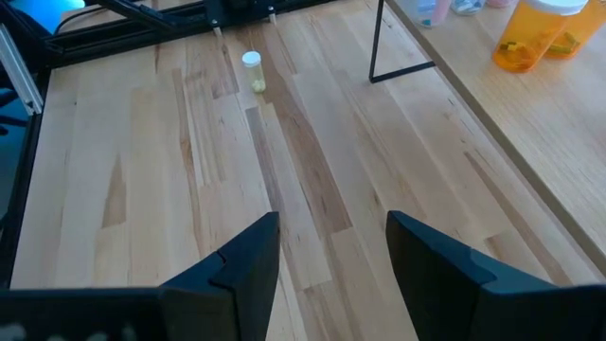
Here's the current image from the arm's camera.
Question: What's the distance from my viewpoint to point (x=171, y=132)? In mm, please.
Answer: approximately 455 millimetres

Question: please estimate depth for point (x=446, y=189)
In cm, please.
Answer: approximately 38.5 centimetres

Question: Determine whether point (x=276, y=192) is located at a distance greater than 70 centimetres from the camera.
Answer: no

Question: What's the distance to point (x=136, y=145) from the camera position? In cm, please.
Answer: approximately 44.6 centimetres

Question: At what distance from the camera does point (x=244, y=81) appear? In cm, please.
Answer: approximately 50.2 centimetres

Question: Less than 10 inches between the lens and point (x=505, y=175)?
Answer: no

